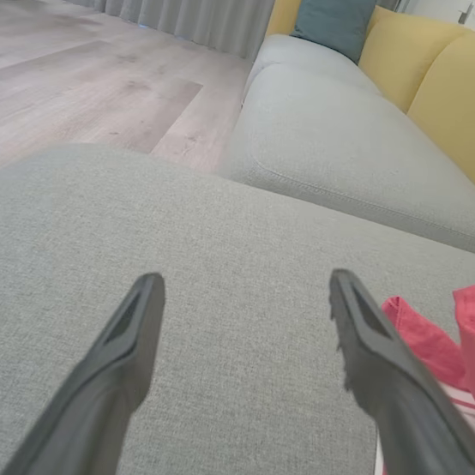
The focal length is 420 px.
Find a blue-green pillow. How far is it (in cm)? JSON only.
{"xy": [337, 3], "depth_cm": 251.5}
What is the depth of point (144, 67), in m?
2.33
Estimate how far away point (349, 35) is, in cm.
255.9
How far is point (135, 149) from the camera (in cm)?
141.5
